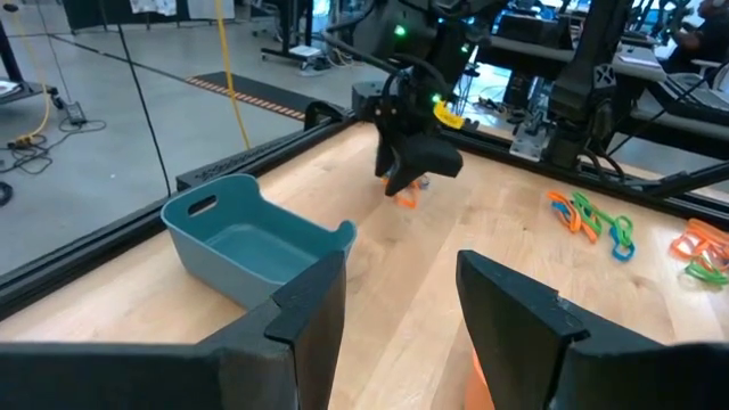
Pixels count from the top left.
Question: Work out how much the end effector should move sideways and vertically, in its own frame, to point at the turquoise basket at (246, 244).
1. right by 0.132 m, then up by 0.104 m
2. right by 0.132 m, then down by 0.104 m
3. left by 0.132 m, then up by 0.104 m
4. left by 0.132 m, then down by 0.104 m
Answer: 4

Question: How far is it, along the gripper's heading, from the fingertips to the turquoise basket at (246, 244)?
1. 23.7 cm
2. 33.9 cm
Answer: 1

